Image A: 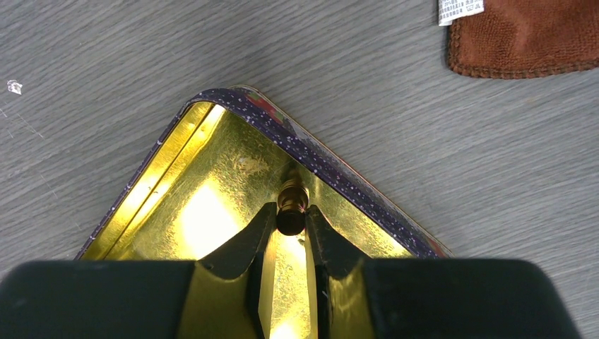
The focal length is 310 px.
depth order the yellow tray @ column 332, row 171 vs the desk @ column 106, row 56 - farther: desk
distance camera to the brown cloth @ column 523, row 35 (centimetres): 13.7
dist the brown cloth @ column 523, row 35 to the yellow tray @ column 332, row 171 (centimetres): 10.8
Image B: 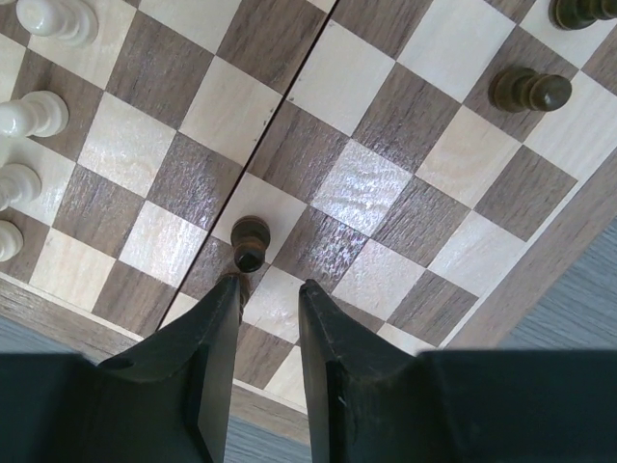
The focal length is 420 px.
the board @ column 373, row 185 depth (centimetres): 16.8
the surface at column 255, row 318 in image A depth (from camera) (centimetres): 6.5
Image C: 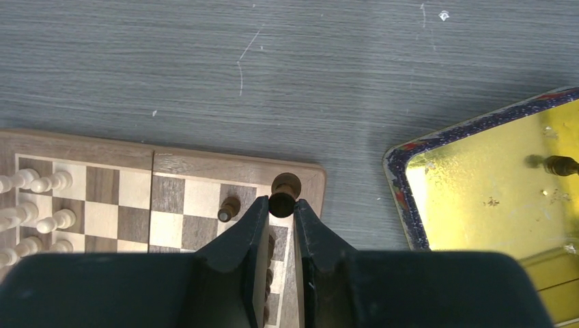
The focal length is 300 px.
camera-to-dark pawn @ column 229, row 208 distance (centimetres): 22.8
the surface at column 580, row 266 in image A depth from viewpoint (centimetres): 17.8
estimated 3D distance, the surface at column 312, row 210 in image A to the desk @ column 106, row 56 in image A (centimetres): 12.9
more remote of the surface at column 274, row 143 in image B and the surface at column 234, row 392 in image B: surface at column 234, row 392 in image B
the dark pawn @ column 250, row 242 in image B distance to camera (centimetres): 15.5
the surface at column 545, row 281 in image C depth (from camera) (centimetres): 26.7
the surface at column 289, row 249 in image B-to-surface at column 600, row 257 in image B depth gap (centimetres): 4.3
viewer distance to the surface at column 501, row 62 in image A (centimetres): 14.0
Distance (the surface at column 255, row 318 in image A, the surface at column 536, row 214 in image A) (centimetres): 17.8
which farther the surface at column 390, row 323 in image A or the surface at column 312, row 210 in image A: surface at column 312, row 210 in image A
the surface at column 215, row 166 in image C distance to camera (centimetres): 24.2
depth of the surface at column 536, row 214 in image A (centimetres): 17.0
